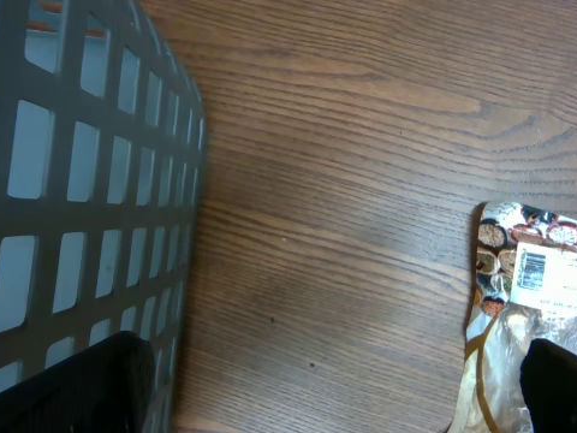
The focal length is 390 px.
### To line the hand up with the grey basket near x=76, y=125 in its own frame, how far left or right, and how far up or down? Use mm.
Move the gripper 82 millimeters left and 44 millimeters up.

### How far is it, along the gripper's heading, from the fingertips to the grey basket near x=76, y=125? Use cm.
5.5 centimeters from the fingertips.

